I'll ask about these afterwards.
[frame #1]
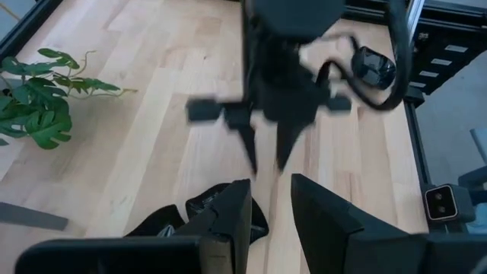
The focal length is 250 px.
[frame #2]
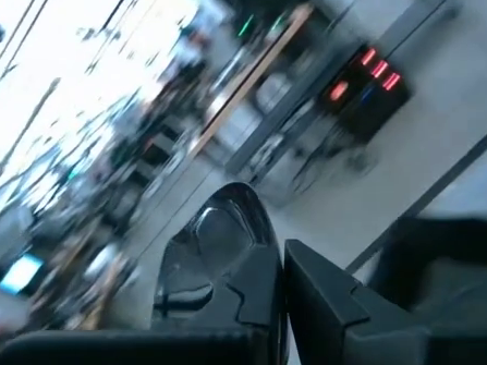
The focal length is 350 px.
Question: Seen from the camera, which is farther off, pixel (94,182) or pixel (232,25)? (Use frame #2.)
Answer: pixel (94,182)

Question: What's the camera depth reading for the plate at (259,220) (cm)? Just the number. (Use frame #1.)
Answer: 32.9

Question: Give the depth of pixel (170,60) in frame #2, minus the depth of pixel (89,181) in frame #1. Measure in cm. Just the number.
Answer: 273.0

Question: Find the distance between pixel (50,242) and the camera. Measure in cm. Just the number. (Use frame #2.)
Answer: 377.6

